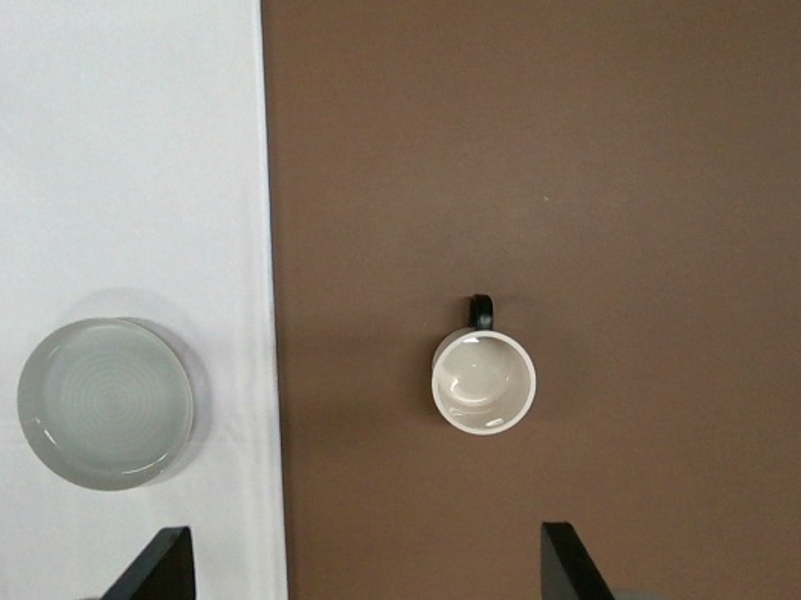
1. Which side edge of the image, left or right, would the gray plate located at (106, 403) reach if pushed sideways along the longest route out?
right
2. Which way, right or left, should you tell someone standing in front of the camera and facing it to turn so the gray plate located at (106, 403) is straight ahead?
right
